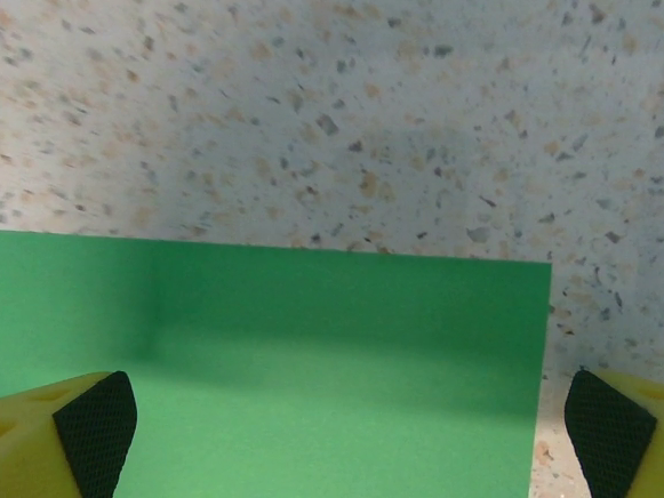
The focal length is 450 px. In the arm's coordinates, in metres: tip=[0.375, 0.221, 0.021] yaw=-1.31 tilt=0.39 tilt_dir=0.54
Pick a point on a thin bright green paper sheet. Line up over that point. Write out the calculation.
Thin bright green paper sheet: at (293, 372)
Going straight down, the gripper lands at: (353, 373)
Offset right in the image ≈ -0.015 m
Offset up in the image ≈ 0.000 m
Image right, in the arm's axes = (cos(yaw), sin(yaw)) = (cos(-1.31), sin(-1.31)) = (0.258, -0.966)
Image up, in the arm's axes = (-sin(yaw), cos(yaw)) = (0.966, 0.258)
Move = offset right · image right + offset up · image up = -0.015 · (0.258, -0.966) + 0.000 · (0.966, 0.258) = (-0.004, 0.014) m
Target = tip + move = (0.375, 0.221) + (-0.004, 0.014) = (0.371, 0.235) m
Length of the move = √((-0.004)² + 0.014²) = 0.015 m
Lined up already (within 0.02 m)? 0.015 < 0.02, so yes
